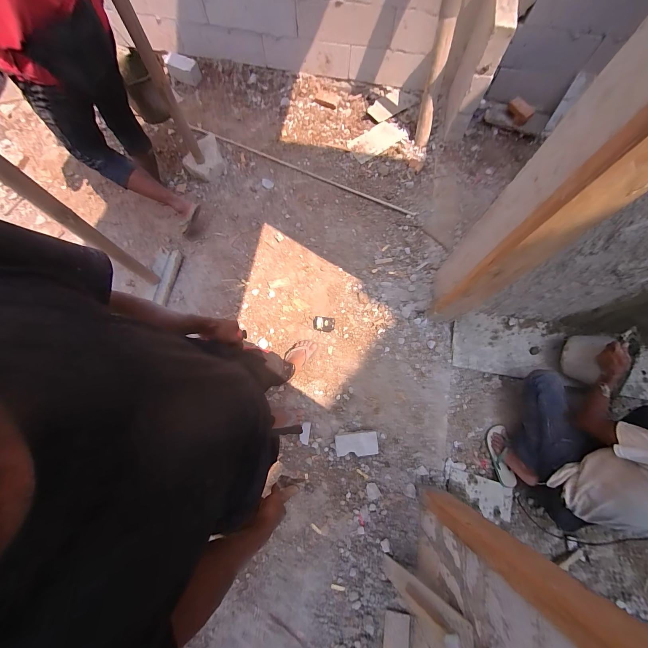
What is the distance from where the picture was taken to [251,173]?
5.533 feet

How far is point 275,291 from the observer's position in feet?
4.983

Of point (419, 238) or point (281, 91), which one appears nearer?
point (419, 238)

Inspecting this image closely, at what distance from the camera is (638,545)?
124.4 centimetres

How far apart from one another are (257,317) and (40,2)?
118.4cm

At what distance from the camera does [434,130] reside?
176.2 centimetres

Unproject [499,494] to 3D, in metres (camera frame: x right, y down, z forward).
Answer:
(0.775, 0.752, 1.246)

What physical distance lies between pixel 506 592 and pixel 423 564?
0.533 metres

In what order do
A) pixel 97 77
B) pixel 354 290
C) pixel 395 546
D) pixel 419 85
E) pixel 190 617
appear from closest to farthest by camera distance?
pixel 190 617
pixel 97 77
pixel 395 546
pixel 354 290
pixel 419 85

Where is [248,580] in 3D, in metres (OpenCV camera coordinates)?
(-0.301, 1.024, 1.129)

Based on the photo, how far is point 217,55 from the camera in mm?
1866

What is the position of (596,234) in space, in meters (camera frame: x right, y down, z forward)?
(0.813, -0.268, 0.843)

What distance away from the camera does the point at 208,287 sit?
149.4 cm

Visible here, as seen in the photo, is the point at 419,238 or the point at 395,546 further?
the point at 419,238

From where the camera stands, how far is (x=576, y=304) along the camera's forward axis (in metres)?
1.236

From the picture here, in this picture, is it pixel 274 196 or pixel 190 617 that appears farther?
pixel 274 196

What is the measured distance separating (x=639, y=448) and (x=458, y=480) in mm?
632

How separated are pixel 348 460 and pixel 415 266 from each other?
1.045 metres

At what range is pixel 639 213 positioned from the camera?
2.457ft

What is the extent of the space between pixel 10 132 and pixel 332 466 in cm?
272.5

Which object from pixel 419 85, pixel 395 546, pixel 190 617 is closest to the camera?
pixel 190 617

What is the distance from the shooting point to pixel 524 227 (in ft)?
2.546

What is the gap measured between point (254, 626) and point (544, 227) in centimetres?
167.9
